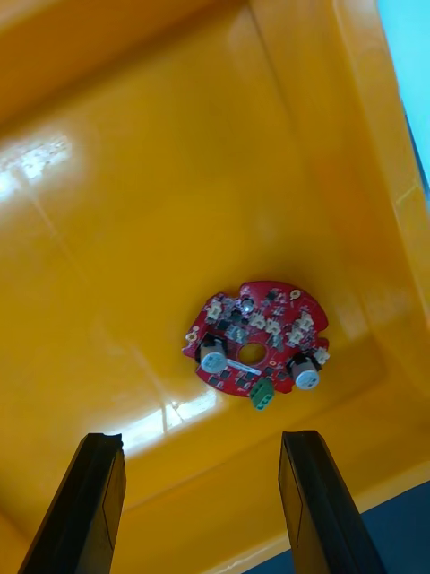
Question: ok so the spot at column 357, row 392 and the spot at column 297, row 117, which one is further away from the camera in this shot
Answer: Of the spot at column 357, row 392 and the spot at column 297, row 117, the one farther from the camera is the spot at column 357, row 392.

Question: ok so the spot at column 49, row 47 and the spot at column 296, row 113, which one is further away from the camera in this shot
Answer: Of the spot at column 49, row 47 and the spot at column 296, row 113, the one farther from the camera is the spot at column 296, row 113.

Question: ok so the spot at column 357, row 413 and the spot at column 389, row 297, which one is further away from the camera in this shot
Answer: Of the spot at column 357, row 413 and the spot at column 389, row 297, the one farther from the camera is the spot at column 357, row 413.

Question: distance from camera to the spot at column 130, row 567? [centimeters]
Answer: The estimated depth of the spot at column 130, row 567 from the camera is 23.5 cm.

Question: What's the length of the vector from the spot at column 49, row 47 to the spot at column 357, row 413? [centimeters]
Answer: The vector from the spot at column 49, row 47 to the spot at column 357, row 413 has a length of 28.1 cm.

